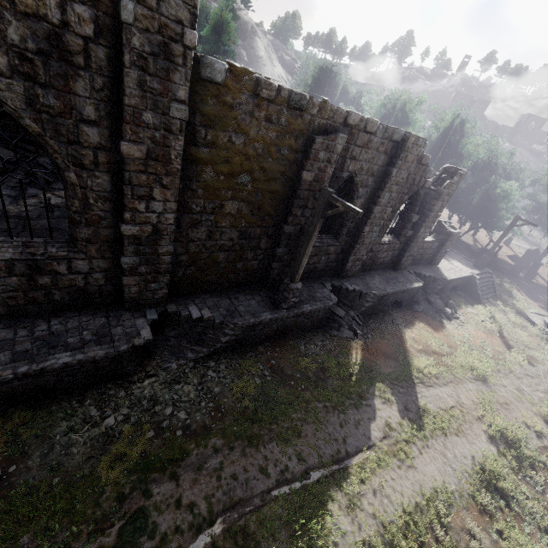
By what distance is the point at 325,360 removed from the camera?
11070 millimetres

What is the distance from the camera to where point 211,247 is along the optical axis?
30.3ft

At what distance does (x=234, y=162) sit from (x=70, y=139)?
150 inches

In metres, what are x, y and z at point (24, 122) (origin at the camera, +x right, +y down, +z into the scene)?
(-4.76, -2.88, 5.23)

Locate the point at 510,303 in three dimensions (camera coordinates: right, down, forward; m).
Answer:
(19.40, 2.42, 22.45)

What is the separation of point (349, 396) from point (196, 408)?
5358mm

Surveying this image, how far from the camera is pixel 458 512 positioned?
769 cm

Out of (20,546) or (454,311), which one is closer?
(20,546)

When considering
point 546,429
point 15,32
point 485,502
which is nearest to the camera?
point 15,32

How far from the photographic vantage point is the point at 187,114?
627 centimetres

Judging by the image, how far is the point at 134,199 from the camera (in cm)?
674

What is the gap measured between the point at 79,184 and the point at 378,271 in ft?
49.6

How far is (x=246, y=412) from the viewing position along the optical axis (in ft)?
25.3

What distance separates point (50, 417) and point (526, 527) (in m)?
13.2

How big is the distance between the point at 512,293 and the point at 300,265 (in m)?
25.9

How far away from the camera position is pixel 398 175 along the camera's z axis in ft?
38.6

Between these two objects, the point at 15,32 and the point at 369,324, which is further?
the point at 369,324

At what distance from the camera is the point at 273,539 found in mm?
5914

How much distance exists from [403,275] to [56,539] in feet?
58.8

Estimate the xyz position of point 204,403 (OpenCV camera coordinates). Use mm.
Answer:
(-2023, 3760, 7941)

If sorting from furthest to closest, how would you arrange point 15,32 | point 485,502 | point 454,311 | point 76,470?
point 454,311 → point 485,502 → point 76,470 → point 15,32

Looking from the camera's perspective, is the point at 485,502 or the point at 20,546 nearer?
the point at 20,546

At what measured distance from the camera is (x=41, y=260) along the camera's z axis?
6.71m
